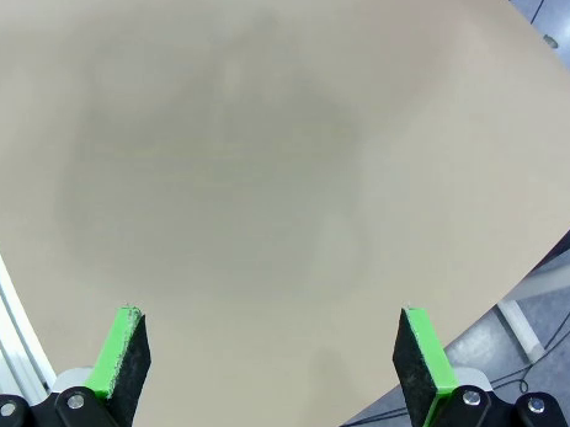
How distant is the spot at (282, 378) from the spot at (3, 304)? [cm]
34.4 cm
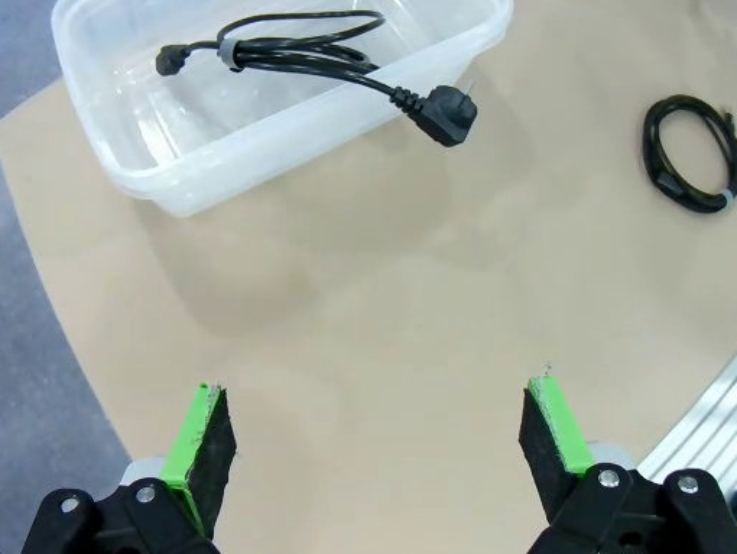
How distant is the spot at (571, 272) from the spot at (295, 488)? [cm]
29.1 cm
